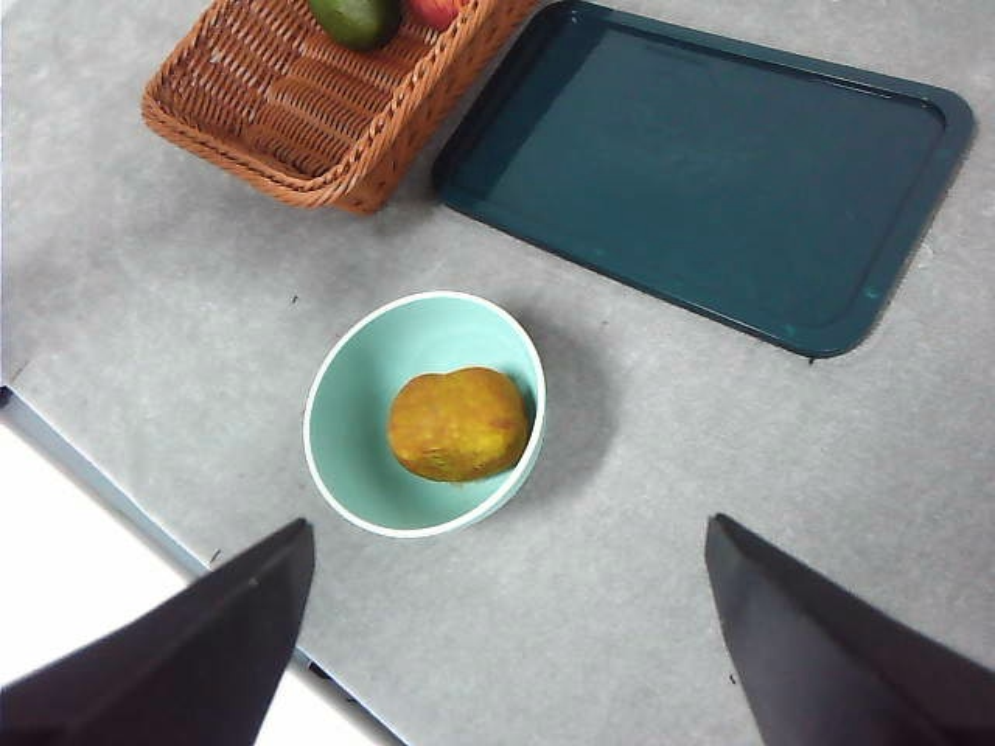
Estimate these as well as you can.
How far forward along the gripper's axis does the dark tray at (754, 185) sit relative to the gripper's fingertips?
28.5 centimetres
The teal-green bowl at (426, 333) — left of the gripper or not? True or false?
true
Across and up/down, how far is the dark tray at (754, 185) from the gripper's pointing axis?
right by 13.2 centimetres, up by 2.8 centimetres
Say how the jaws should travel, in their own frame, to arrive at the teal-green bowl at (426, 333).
left by 4.4 centimetres, down by 4.1 centimetres, forward by 24.3 centimetres
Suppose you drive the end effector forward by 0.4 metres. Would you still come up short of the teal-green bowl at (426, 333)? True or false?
false
